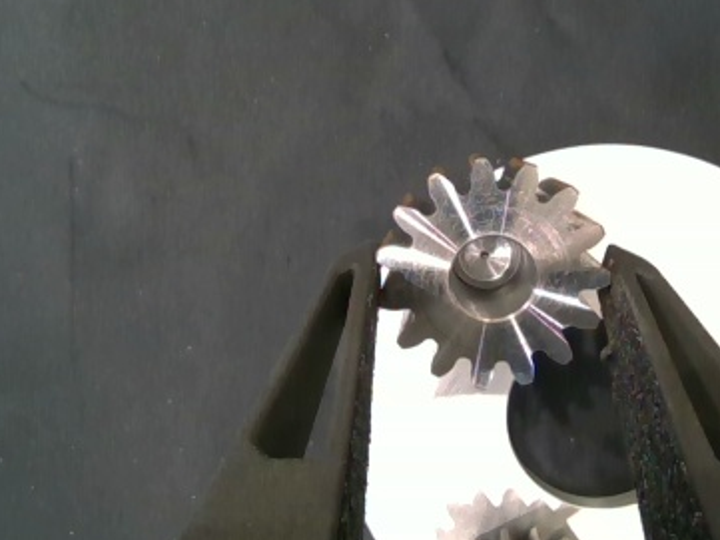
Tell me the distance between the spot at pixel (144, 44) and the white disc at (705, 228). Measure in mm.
150 millimeters
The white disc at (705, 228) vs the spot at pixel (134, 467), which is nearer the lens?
The white disc at (705, 228)
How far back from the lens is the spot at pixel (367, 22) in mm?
167 millimeters
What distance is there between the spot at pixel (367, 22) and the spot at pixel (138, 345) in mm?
104 millimeters
